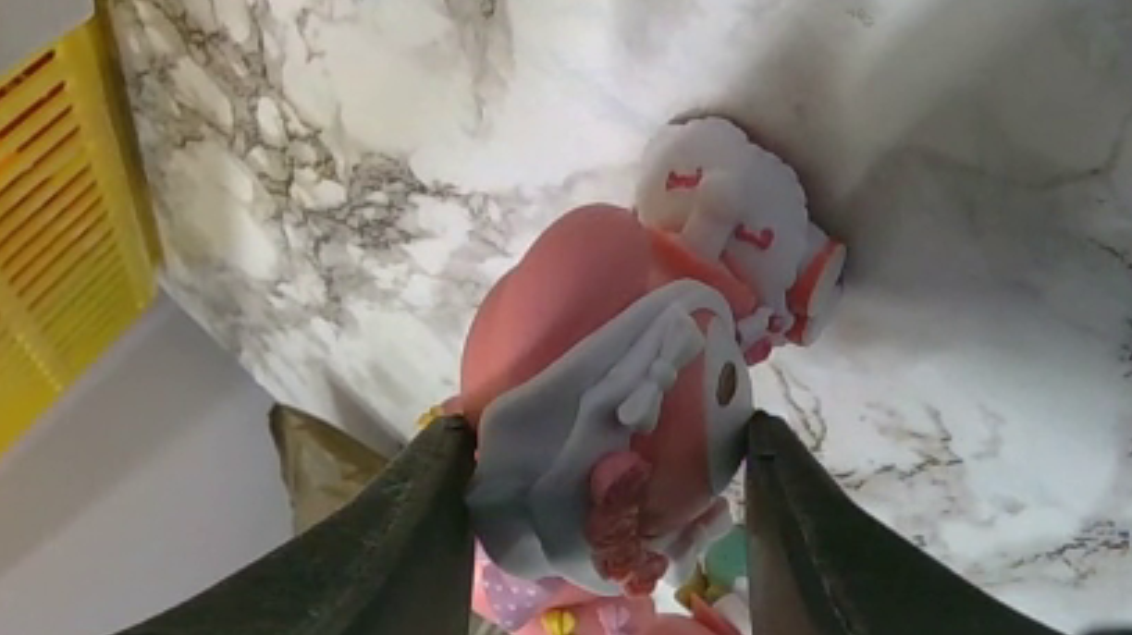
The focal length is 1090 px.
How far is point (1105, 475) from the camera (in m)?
0.151
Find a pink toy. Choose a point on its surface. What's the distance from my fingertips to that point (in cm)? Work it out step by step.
Where the fingertips would meet: at (614, 446), depth ≈ 14.9 cm
Pink toy: at (611, 350), depth ≈ 12.7 cm
Forward = object depth - fingertip depth = 12.7 - 14.9 = -2.2 cm
Right of the fingertips ≈ 0.1 cm
Down from the fingertips ≈ -1.4 cm
Distance = √(forward² + right² + down²) = √((-2.2)² + 0.1² + (-1.4)²) = 2.6 cm
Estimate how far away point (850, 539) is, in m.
0.099
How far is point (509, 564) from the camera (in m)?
0.136
